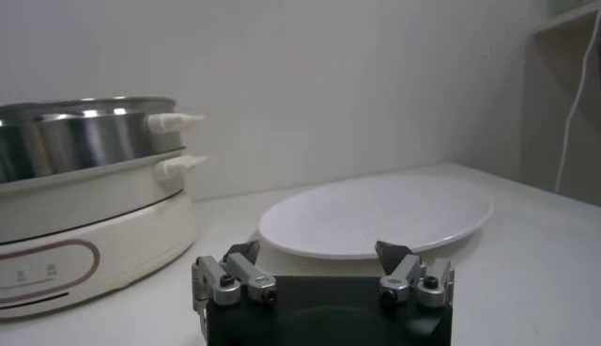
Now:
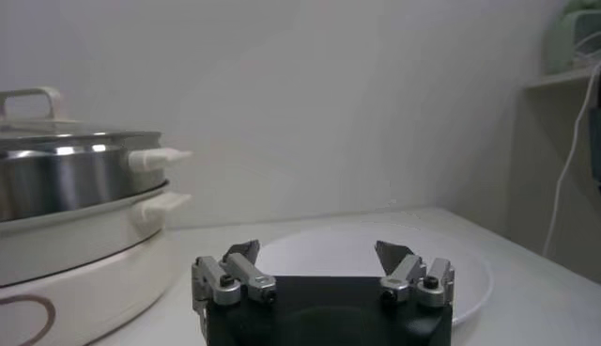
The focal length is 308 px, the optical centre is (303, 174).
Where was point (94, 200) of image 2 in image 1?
[120, 158]
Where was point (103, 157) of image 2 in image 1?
[124, 119]
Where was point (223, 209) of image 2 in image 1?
[238, 178]
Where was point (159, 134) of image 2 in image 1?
[173, 102]
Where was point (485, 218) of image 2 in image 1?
[496, 169]
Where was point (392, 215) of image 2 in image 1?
[403, 171]
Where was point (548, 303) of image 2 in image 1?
[550, 223]
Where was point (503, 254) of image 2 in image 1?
[510, 191]
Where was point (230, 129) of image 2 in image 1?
[238, 100]
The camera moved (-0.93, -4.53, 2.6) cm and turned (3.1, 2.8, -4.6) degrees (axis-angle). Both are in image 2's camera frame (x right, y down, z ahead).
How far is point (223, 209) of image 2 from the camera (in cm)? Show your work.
Same point in image 1: (238, 178)
Lens distortion: small
With the camera's turn undone = (238, 178) rotated by (-3.1, -2.8, 4.6) degrees = (221, 189)
Disparity in y = 189 − 209 = -20 px
Pixels from centre = 189 − 174 = 15 px
Depth = (focal length × move down − pixels from centre × move ahead) / disparity = (308 × (-4.53) − 15 × 2.6) / (-20) = (-1395.24 − 39) / (-20) = -1434.24 / (-20) = 71.7 cm
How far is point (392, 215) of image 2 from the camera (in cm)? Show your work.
Same point in image 1: (403, 171)
Lens distortion: small
With the camera's turn undone = (403, 171) rotated by (-3.1, -2.8, 4.6) degrees = (386, 195)
Disparity in y = 195 − 215 = -20 px
Pixels from centre = 195 − 174 = 21 px
Depth = (focal length × move down − pixels from centre × move ahead) / disparity = (308 × (-4.53) − 21 × 2.6) / (-20) = (-1395.24 − 54.6) / (-20) = -1449.84 / (-20) = 72.5 cm
